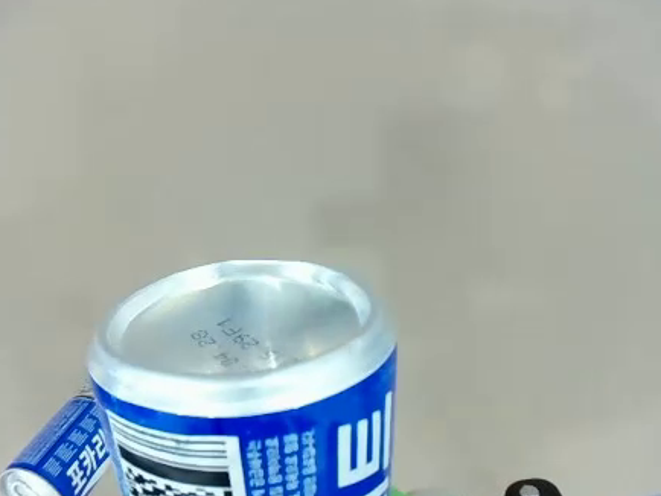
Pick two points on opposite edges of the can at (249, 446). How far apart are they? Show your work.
True span ≈ 4.7 cm
Edges: (111, 444), (390, 449)
Span in pixels = √((390 - 111)² + (449 - 444)²) = 279 px
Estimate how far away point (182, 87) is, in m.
0.33
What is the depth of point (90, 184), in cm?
36.1
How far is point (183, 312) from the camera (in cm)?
9.7
